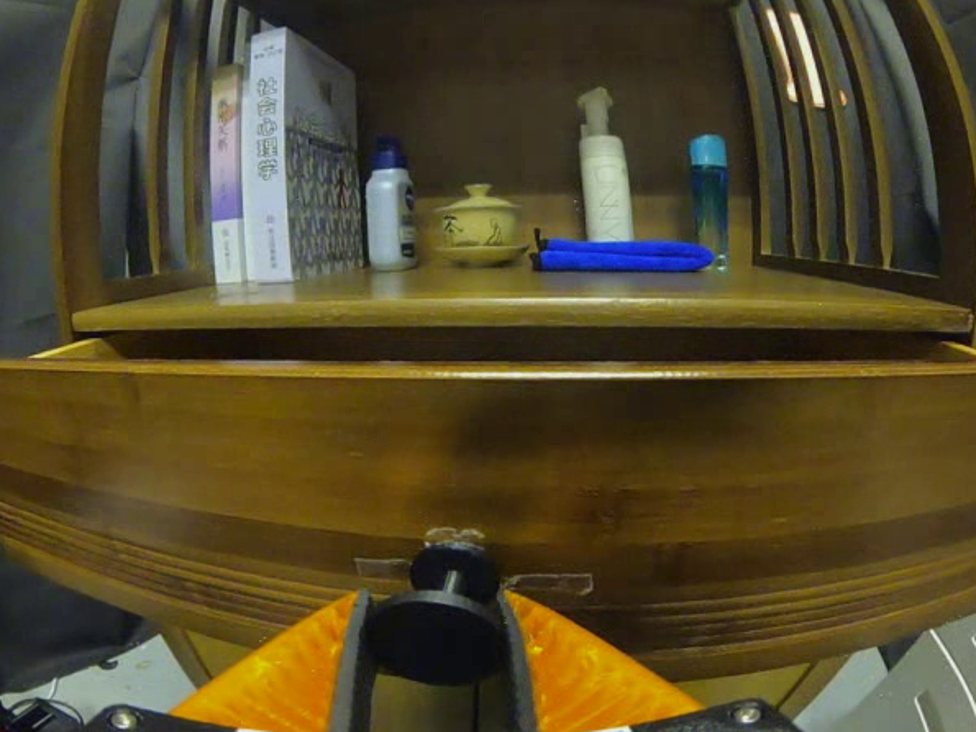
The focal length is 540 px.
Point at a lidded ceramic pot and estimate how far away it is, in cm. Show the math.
Position in the image: (476, 227)
Edge pixels: (438, 225), (519, 225)
Size in pixels = 519 − 438 = 81 px
True size ≈ 7.1 cm
Distance from the camera = focal length × true size ÷ size in pixels = 540 × 7.1 ÷ 81 = 47.3 cm
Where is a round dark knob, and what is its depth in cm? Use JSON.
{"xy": [438, 622], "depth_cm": 12.2}
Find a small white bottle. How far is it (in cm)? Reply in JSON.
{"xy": [389, 207], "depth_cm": 45.1}
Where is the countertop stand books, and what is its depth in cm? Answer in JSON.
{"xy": [284, 155], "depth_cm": 37.7}
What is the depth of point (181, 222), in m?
0.413
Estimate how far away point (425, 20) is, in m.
0.508
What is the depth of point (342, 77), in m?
0.469
